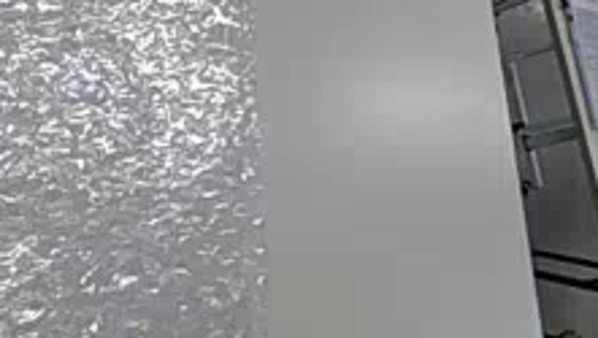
Query: how far between the point at (106, 106) and the point at (518, 90)
[inches] Number only.
Result: 80.7
Query: Quick one: depth of the point at (518, 90), in inches? Number only.
Result: 81.3
Query: Need depth of the point at (109, 296) from the camera. [inches] Number only.
Result: 9.0
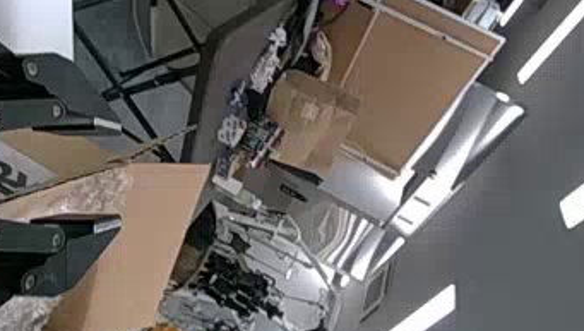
Query: how far between the point at (143, 9) and the point at (47, 67)
[inches] Number only.
Result: 70.8
Query: Quick one: depth of the point at (143, 9), in inches? Number only.
Result: 65.7
Query: Need depth of the point at (250, 156) from the camera. [inches] Number only.
Result: 50.0
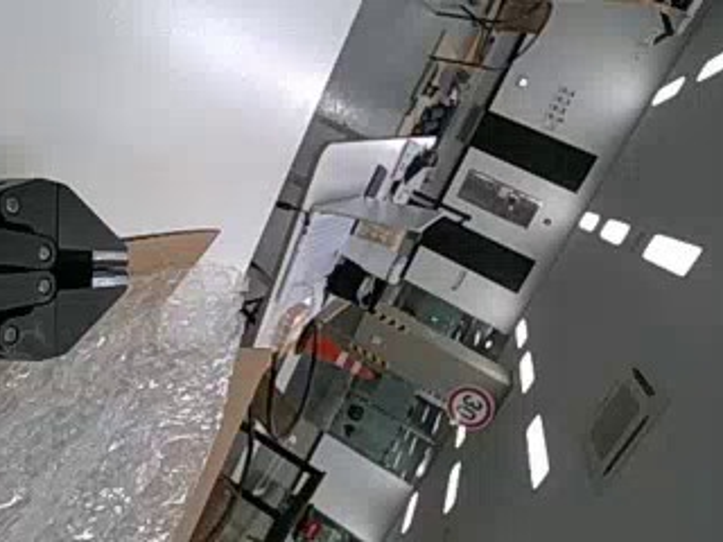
Query: how far between the point at (373, 89) and the point at (193, 222)
[inches] Number only.
Result: 128.3
Query: Quick one: depth of the point at (611, 421), in inches? Number only.
Result: 161.0
Query: Need depth of the point at (373, 89) from the camera. [inches] Number only.
Result: 135.3
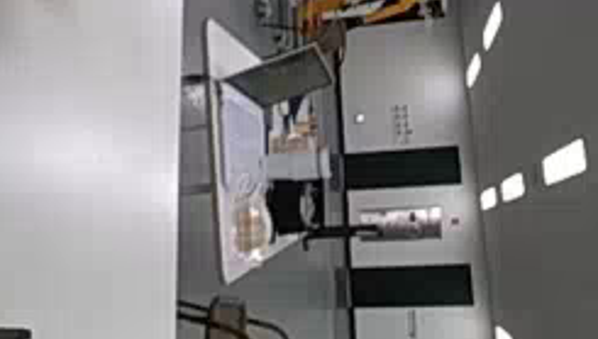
Query: how far between the point at (159, 296) and the point at (418, 315)
[inches] Number only.
Result: 412.7
Query: Quick one: depth of the point at (262, 162), in inches? Number only.
Result: 60.3
Query: Need depth of the point at (406, 306) from the camera. [inches] Number only.
Result: 414.8
